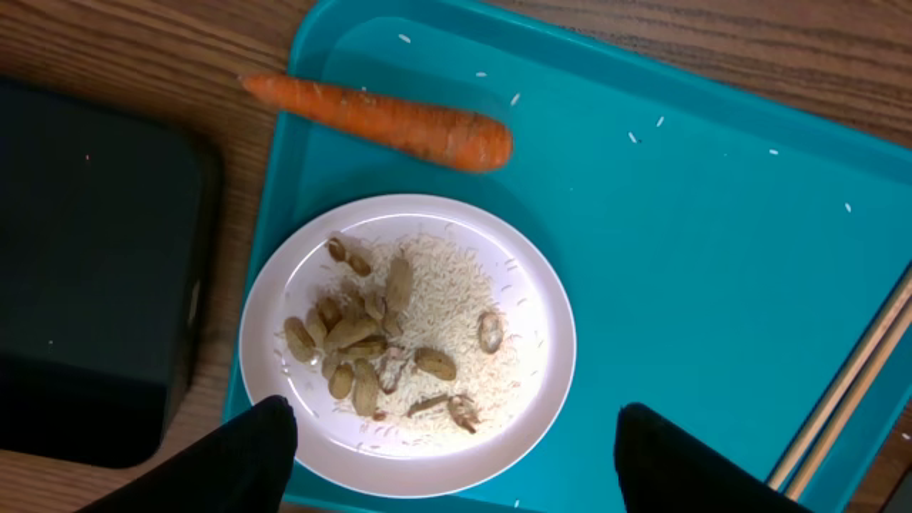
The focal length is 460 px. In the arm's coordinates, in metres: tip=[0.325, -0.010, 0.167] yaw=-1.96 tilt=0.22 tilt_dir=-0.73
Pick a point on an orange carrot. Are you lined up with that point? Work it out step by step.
Orange carrot: at (453, 137)
Where the gripper would land: (433, 245)
Offset right in the image ≈ 0.009 m
Offset up in the image ≈ 0.058 m
Image right, in the arm's axes = (cos(yaw), sin(yaw)) = (cos(-1.96), sin(-1.96)) = (-0.379, -0.925)
Image up, in the arm's axes = (-sin(yaw), cos(yaw)) = (0.925, -0.379)
Move = offset right × image right + offset up × image up = 0.009 × (-0.379, -0.925) + 0.058 × (0.925, -0.379) = (0.050, -0.030) m
New position = tip + move = (0.325, -0.010) + (0.050, -0.030) = (0.375, -0.040) m
Length of the move = √(0.050² + (-0.030)²) = 0.058 m
Lined up (within 0.02 m)? 0.058 ≥ 0.02, so no
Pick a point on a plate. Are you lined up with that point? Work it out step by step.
Plate: at (413, 463)
Where the gripper would land: (433, 245)
Offset right in the image ≈ -0.014 m
Offset up in the image ≈ -0.141 m
Image right, in the arm's axes = (cos(yaw), sin(yaw)) = (cos(-1.96), sin(-1.96)) = (-0.379, -0.925)
Image up, in the arm's axes = (-sin(yaw), cos(yaw)) = (0.925, -0.379)
Move = offset right × image right + offset up × image up = -0.014 × (-0.379, -0.925) + (-0.141) × (0.925, -0.379) = (-0.125, 0.066) m
New position = tip + move = (0.325, -0.010) + (-0.125, 0.066) = (0.200, 0.056) m
Length of the move = √((-0.125)² + 0.066²) = 0.141 m
Lined up (within 0.02 m)? 0.141 ≥ 0.02, so no
